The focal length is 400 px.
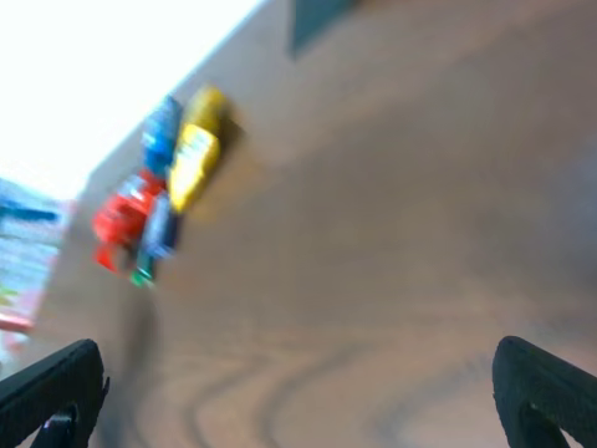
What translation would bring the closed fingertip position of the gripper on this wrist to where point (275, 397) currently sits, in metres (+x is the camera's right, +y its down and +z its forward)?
(-0.014, 0.084, 0.181)

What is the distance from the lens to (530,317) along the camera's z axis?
0.604ft

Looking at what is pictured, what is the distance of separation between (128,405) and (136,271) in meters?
0.15

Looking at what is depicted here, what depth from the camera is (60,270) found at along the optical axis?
2.789 ft

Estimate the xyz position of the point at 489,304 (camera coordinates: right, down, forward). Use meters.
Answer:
(0.094, 0.039, 0.199)

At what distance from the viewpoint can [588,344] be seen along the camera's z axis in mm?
165

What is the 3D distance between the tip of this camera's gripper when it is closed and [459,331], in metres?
0.14

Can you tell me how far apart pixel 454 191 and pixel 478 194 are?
0.049 ft

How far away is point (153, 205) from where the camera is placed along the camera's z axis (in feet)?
1.70

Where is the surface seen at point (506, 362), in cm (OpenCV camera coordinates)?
(4.6, 3.1, 9.0)

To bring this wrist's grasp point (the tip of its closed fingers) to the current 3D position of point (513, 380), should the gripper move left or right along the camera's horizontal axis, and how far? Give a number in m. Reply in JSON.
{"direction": "right", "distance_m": 0.047}

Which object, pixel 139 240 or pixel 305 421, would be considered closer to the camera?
pixel 305 421

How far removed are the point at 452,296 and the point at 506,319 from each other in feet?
0.10

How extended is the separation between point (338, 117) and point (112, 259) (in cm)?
34.4

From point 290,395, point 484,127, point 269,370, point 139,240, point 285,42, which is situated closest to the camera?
point 484,127

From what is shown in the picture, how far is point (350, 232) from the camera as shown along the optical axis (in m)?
0.29

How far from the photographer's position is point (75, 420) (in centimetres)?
8.5

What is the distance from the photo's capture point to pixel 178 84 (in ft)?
2.44

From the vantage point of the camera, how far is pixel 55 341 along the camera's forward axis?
682mm

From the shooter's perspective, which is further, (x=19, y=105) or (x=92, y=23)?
(x=19, y=105)

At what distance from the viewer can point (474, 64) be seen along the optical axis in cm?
26.4

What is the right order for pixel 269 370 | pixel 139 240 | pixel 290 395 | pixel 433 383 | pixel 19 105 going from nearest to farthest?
pixel 433 383, pixel 290 395, pixel 269 370, pixel 139 240, pixel 19 105

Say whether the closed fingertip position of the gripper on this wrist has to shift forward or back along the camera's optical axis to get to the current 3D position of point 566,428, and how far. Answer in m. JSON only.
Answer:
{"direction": "back", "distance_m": 0.026}

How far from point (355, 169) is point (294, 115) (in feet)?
0.41

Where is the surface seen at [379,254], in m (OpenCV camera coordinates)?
(0.052, 0.019, 0.259)

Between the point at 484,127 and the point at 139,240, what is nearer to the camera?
the point at 484,127

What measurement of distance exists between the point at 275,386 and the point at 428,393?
0.11 metres
